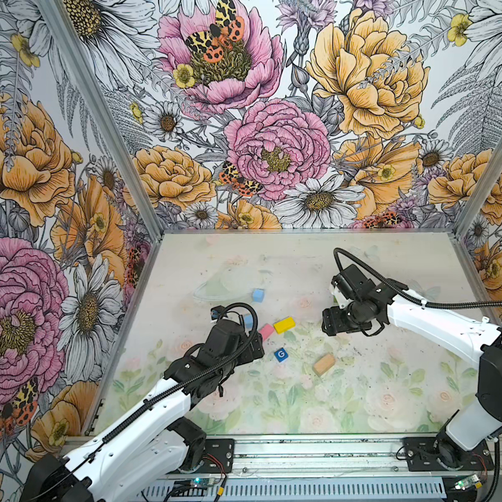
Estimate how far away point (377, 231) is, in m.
1.293
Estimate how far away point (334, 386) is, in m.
0.862
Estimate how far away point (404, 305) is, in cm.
57.7
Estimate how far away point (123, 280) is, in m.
1.044
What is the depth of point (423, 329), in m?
0.555
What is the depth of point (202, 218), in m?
1.243
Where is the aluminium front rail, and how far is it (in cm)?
(364, 459), 75.8 cm
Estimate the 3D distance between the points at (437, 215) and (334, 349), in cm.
68.9
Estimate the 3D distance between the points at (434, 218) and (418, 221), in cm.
6.0
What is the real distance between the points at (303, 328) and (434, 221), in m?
0.698
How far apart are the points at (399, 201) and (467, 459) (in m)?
0.812
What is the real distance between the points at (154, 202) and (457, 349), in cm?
108.5
